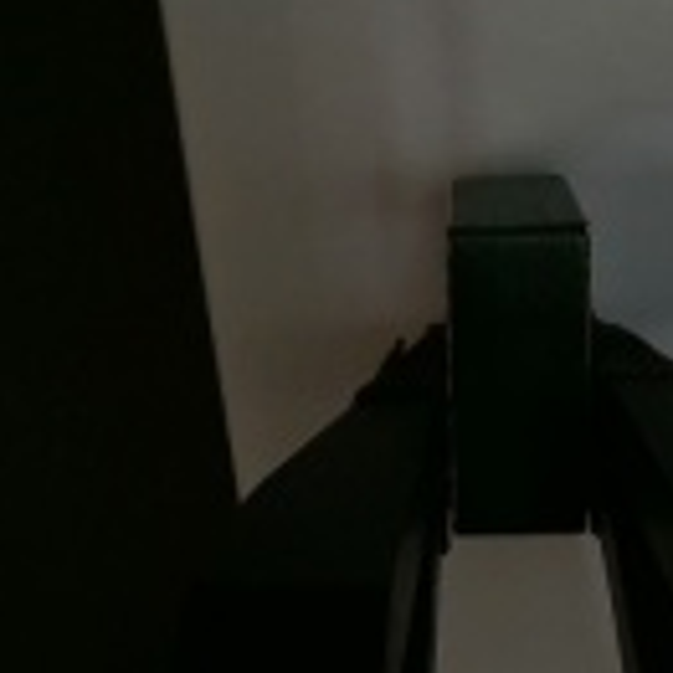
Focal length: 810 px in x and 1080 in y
1. What is the depth value of pixel (531, 136)? Answer in a sentence.
Along the camera's viewing axis, pixel (531, 136) is 0.154 m out.
2. Need the camera-distance difference: pixel (572, 310) minus pixel (418, 485). Answer in a sentence.
The offset in depth of pixel (572, 310) relative to pixel (418, 485) is 0.024 m.
3. Between pixel (418, 475) and pixel (613, 362), how far is it? Answer in a sentence.
Measured in 3D, the distance from pixel (613, 362) to pixel (418, 475) is 0.037 m.
4. I'd like the distance from the camera to pixel (418, 475). Answer in a sentence.
Pixel (418, 475) appears at a camera distance of 0.097 m.
